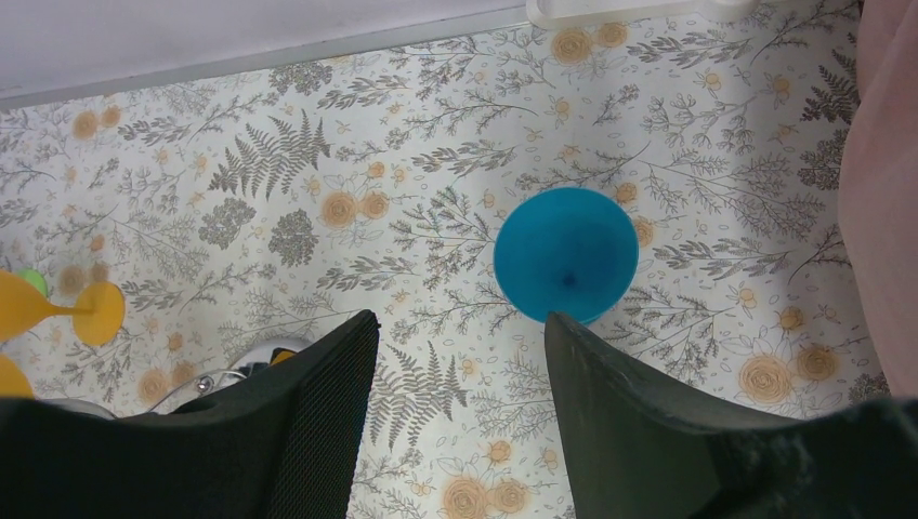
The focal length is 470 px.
How far left or right should I steer the arm to line up with the pink cloth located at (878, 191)? Report lengths in inches. No need to be exact. right by 8
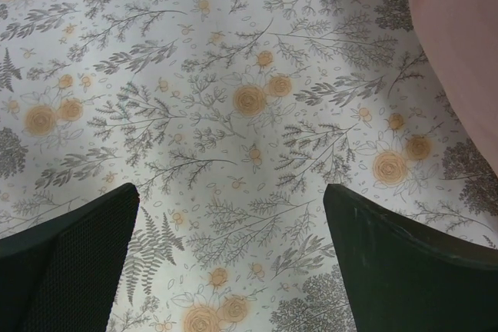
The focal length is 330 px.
How far left or right should I steer the arm to line up with the pink cloth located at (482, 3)? Report lengths in inches. No need to be exact. right by 6
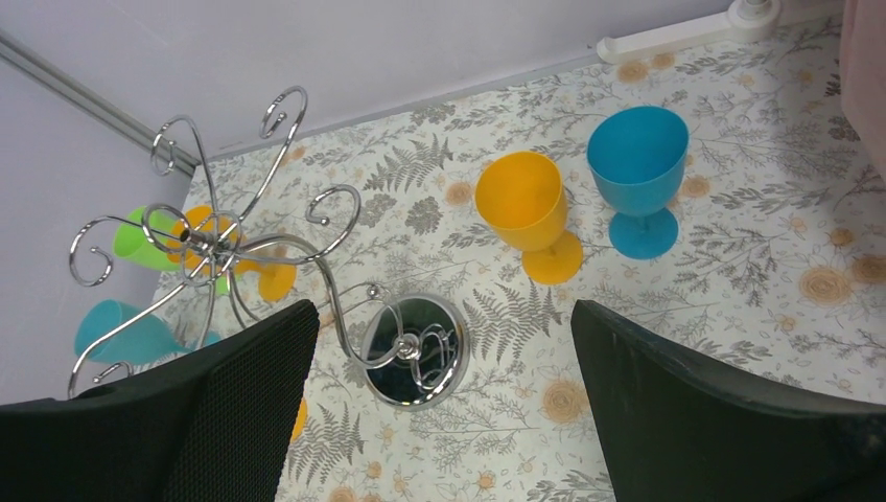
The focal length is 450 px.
How far left or right should I steer the arm to line up with the pink cloth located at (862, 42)? Report lengths in inches. No need to be exact. right by 13
